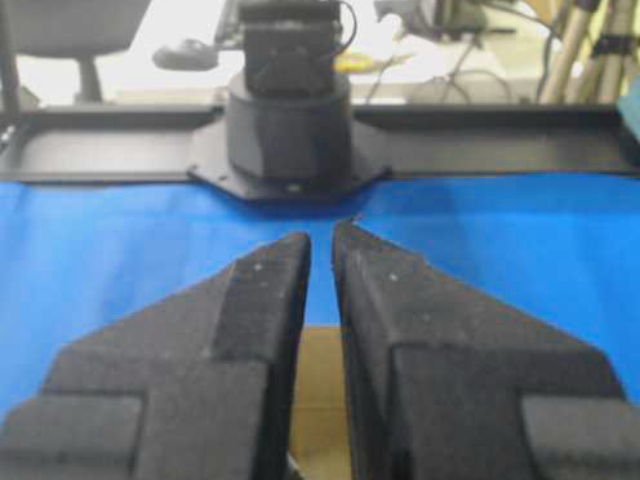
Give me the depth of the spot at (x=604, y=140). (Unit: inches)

35.7 inches

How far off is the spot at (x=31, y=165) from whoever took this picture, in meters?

0.817 meters

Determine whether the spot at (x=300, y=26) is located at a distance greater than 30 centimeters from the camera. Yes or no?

yes

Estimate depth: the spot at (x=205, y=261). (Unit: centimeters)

68.7 centimeters

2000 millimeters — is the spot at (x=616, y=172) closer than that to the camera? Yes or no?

yes

